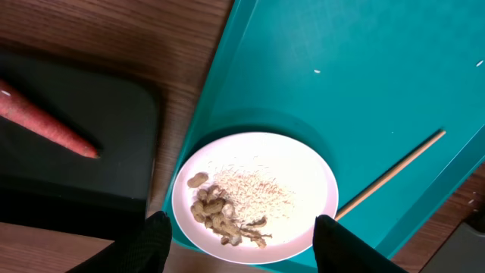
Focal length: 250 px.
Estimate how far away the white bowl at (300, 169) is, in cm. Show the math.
True size ≈ 18.4 cm
Edges: (172, 198), (337, 198)
Apparent size = 337 - 172 = 165 px
Depth = focal length · true size / apparent size = 250 · 18.4 / 165 = 27.9 cm
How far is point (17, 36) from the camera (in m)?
0.223
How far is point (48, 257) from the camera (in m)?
0.343
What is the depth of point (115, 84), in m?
0.238
